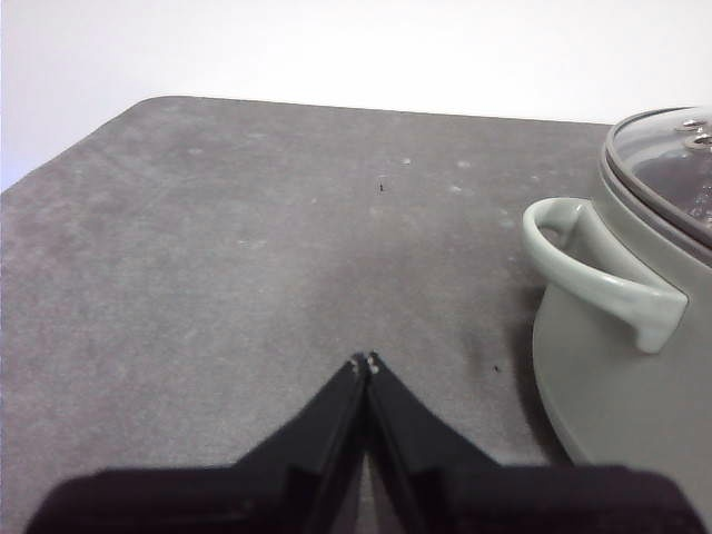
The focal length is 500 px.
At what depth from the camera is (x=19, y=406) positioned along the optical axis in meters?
0.257

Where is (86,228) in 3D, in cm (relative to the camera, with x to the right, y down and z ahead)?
(-22.2, -3.1, 40.6)

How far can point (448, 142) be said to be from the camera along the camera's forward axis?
0.632m

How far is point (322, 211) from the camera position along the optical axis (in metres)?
0.456

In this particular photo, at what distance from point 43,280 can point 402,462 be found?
1.136 feet

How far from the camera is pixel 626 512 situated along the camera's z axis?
0.170 ft

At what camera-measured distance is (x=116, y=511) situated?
0.052m

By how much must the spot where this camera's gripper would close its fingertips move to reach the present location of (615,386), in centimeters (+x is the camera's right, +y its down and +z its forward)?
(9.7, 1.9, 6.4)

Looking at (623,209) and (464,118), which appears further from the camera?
(464,118)

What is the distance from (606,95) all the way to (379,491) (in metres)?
0.766

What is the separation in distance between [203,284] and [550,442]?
0.240 meters

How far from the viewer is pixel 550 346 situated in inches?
9.92

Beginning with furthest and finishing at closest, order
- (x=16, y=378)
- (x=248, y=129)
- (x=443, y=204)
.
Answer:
(x=248, y=129) → (x=443, y=204) → (x=16, y=378)

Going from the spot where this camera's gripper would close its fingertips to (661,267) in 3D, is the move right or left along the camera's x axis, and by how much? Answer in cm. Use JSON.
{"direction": "right", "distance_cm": 9.9}

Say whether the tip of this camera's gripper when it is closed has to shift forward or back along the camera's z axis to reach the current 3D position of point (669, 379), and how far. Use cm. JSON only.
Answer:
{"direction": "forward", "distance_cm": 3.9}

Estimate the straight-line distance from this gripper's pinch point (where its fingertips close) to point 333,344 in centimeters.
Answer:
17.9

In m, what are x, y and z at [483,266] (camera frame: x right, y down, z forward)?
(0.093, -0.001, 0.396)

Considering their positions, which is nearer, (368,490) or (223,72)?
(368,490)

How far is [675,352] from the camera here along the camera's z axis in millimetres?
168

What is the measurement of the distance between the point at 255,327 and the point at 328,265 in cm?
8.6

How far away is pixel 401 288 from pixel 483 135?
38.0cm

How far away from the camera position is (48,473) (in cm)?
22.8

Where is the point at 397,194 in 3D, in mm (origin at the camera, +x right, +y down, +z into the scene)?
(33, -73, 499)

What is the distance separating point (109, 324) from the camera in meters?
0.312

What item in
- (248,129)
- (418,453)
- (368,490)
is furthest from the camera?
(248,129)

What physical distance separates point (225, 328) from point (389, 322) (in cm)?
10.5
